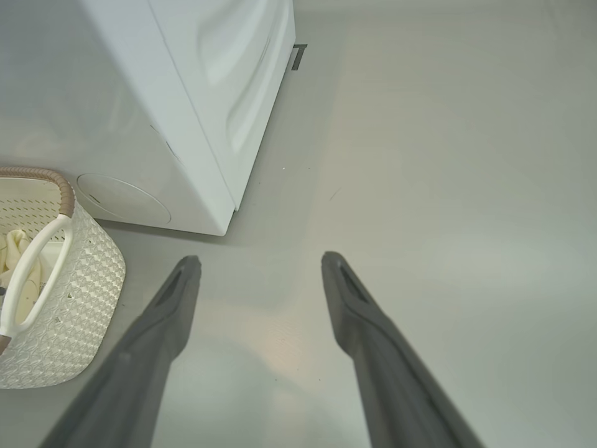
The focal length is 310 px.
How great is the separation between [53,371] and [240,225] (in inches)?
10.33

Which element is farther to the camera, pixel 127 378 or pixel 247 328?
pixel 247 328

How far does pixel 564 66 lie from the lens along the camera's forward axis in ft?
1.716

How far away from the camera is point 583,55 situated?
0.535 metres

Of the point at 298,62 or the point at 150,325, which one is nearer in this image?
the point at 150,325

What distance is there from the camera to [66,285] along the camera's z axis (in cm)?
27.0

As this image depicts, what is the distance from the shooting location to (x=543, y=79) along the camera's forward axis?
0.513 meters

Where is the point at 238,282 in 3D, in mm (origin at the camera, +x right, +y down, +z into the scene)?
(-73, 73, 372)

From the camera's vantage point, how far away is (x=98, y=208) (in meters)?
0.367

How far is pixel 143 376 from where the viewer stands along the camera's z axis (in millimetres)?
63

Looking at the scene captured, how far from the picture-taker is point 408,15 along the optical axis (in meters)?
0.640

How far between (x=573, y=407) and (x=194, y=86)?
44.7cm

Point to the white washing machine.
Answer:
(212, 93)

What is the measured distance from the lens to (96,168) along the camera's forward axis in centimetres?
28.3

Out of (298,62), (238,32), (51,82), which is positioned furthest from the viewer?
(298,62)

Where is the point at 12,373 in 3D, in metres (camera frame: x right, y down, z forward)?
(-0.251, 0.133, 0.235)

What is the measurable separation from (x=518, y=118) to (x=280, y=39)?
378mm

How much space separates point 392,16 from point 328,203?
0.481 m
